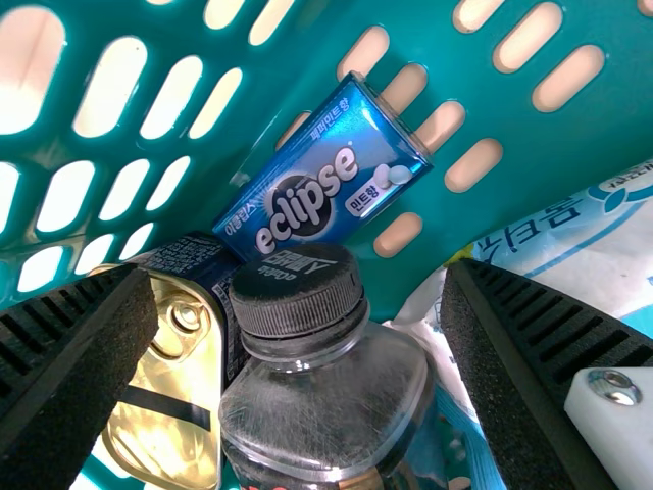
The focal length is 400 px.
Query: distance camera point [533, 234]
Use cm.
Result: 11.6 cm.
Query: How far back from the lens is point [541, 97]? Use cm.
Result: 12.5 cm.
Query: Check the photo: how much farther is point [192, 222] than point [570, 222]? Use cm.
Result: 5.2 cm.
